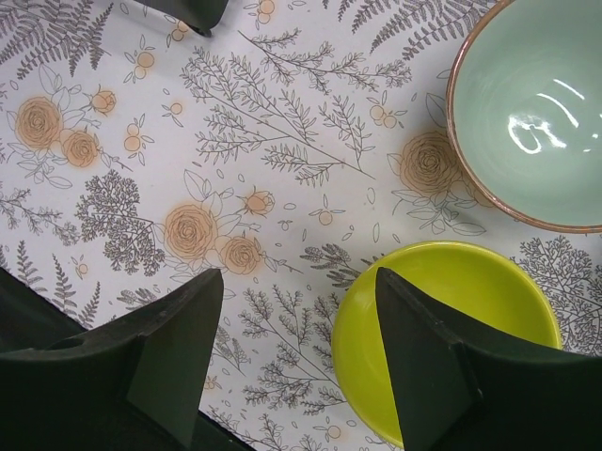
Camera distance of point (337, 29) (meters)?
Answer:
0.243
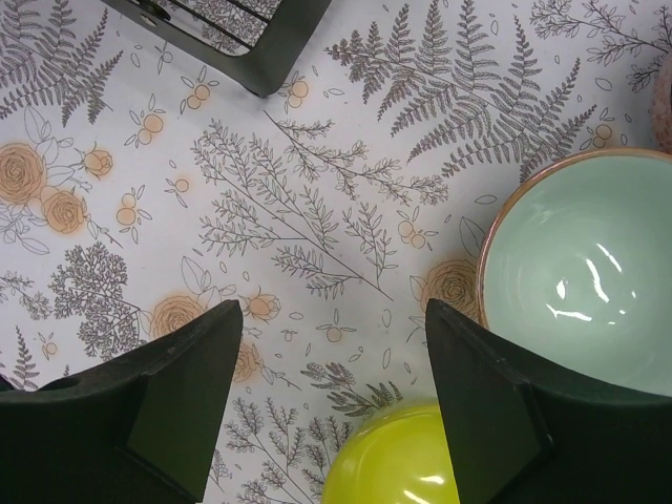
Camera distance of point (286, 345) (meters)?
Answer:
0.254
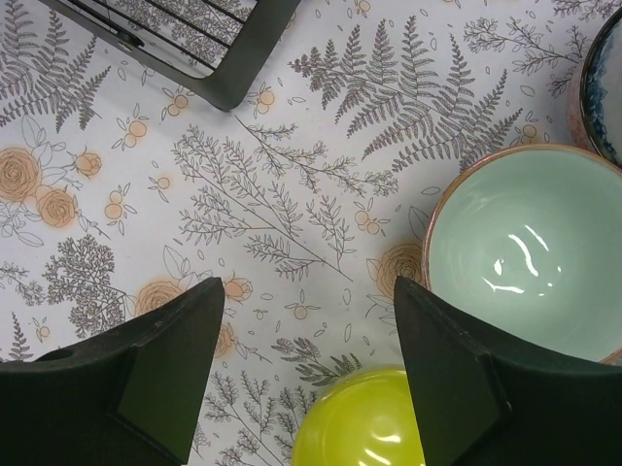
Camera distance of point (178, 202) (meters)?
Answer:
0.266
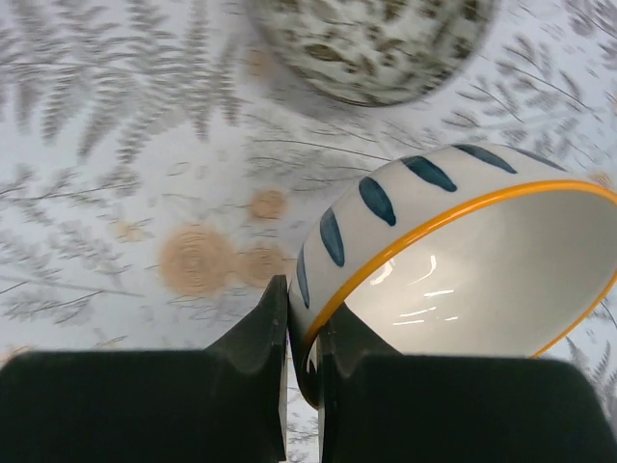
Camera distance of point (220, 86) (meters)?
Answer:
0.210
